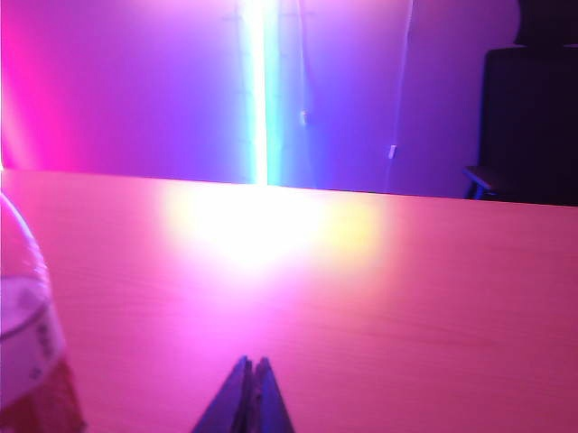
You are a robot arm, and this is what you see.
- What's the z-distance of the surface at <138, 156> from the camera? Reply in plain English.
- It's roughly 2.162 meters from the lens.
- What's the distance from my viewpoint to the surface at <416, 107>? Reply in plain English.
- It's 1.783 meters away.
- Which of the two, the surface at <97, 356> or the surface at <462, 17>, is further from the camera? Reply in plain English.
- The surface at <462, 17> is more distant.
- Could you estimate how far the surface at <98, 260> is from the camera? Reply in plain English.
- 0.524 meters from the camera.
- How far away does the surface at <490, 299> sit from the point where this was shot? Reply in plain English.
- Its depth is about 0.447 meters.
